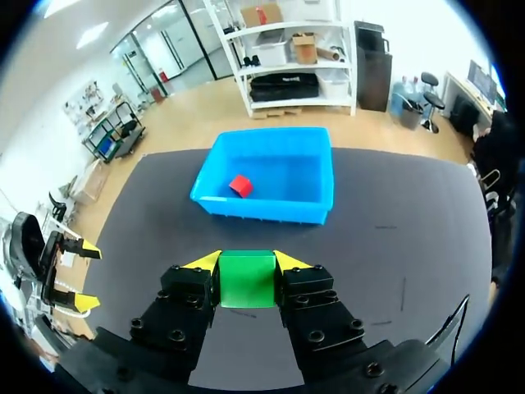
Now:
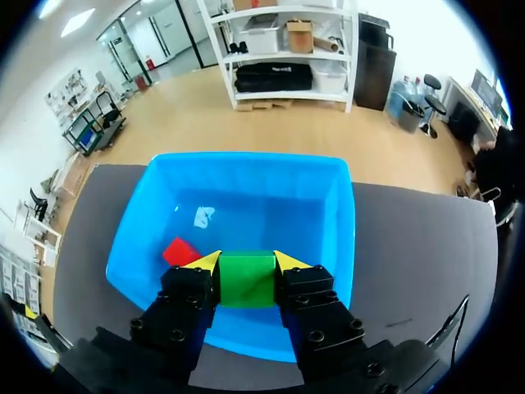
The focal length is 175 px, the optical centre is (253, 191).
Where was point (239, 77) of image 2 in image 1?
[253, 88]
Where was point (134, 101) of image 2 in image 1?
[151, 112]
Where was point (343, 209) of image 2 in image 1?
[328, 148]
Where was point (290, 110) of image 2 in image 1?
[301, 116]
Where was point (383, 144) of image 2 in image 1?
[386, 142]
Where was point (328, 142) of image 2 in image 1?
[336, 142]
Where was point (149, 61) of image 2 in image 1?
[162, 73]
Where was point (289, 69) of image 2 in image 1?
[298, 78]
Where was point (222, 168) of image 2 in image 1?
[265, 139]
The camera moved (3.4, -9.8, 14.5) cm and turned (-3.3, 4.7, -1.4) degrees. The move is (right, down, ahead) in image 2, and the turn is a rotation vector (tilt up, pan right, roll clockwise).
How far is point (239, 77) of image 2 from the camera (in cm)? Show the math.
Same point in image 1: (253, 88)
Lens distortion: too large to triangulate
Estimated depth ≈ 136.2 cm
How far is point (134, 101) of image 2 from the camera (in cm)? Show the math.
Same point in image 1: (151, 112)
Lens distortion: too large to triangulate
Estimated depth ≈ 268.7 cm
